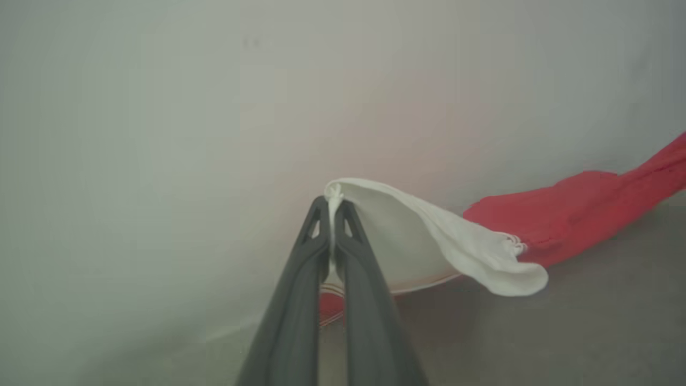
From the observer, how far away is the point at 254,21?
10.39 inches

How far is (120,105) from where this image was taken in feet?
0.849

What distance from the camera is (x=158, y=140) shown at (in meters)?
0.276

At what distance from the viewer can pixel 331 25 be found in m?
0.286

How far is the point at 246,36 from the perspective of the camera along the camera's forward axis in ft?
0.869

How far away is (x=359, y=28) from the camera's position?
0.294 meters

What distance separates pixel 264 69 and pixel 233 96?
0.140 ft

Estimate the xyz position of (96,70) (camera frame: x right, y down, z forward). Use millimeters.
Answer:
(-242, -111, 246)

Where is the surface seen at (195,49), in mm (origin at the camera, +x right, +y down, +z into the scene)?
(-148, -134, 258)

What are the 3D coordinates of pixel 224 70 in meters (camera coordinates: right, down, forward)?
(-0.123, -0.117, 0.270)

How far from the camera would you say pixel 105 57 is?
0.244 metres

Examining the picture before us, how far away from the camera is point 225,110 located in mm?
282

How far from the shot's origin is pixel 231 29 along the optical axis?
261mm

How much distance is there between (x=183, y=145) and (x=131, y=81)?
0.251 feet
